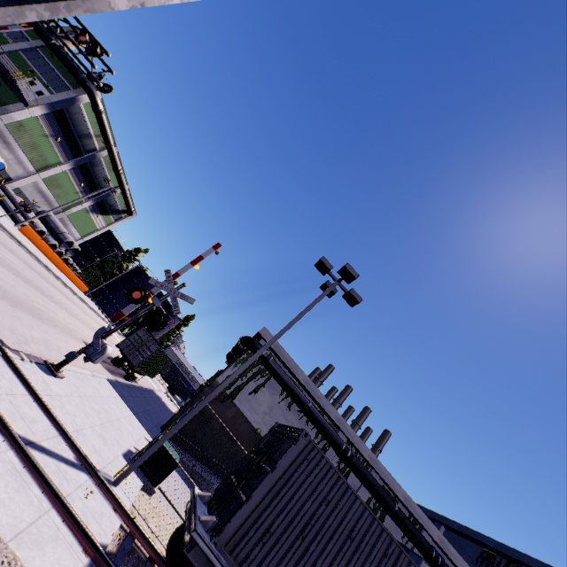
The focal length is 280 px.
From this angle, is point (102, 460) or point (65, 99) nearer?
point (102, 460)

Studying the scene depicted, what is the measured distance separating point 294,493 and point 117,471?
5.74 meters

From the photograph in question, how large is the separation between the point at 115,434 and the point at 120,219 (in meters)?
51.0

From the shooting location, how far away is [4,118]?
92.5 ft

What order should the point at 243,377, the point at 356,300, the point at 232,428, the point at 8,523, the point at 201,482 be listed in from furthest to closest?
the point at 243,377 > the point at 232,428 > the point at 201,482 > the point at 356,300 > the point at 8,523

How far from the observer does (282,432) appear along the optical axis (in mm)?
7566

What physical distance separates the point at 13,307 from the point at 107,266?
63.6 m

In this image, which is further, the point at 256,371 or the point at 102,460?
the point at 256,371

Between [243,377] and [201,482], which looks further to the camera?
[243,377]

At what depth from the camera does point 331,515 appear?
19.7 feet

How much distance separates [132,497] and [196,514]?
3.66 meters

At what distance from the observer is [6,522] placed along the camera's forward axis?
3.89 metres

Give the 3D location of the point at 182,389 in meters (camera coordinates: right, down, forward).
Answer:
(-25.67, 26.79, 71.75)

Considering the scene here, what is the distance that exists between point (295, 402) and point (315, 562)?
57.5 feet

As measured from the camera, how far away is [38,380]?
7.96 meters

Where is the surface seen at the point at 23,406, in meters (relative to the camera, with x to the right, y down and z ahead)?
(-5.81, 2.74, 6.33)

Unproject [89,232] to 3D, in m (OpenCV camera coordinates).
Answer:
(-33.69, -8.87, 49.34)

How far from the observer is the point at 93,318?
117ft

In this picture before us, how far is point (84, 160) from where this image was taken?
37.7 meters

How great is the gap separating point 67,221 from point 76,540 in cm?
5132

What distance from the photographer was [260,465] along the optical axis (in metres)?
6.79

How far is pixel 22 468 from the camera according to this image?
16.1 ft

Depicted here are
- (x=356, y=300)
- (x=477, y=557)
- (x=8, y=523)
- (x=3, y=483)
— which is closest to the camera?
(x=8, y=523)
